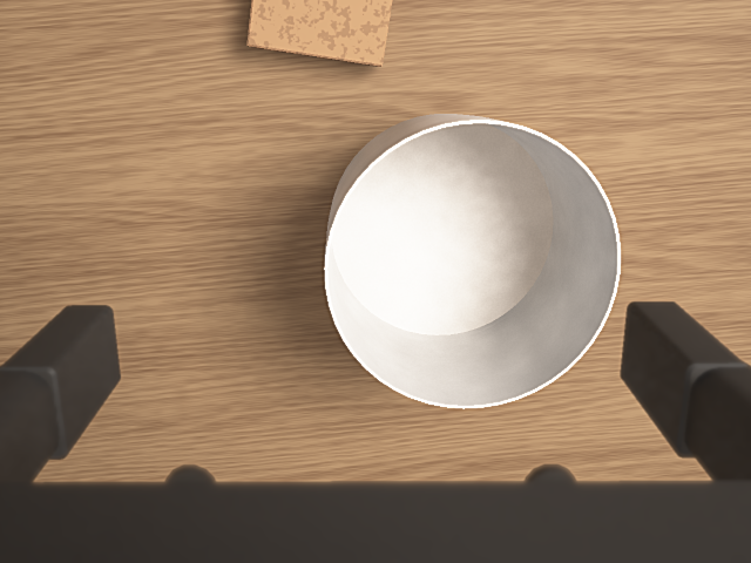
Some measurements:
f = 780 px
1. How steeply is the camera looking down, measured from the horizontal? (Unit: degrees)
roughly 75°
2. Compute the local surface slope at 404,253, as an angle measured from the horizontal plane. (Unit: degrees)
roughly 0°
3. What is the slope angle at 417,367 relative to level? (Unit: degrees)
roughly 89°
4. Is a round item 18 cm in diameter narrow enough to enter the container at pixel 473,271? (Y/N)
N
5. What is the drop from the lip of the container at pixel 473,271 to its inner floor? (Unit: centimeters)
roughly 8 cm
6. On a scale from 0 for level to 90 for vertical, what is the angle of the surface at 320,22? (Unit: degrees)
roughly 0°
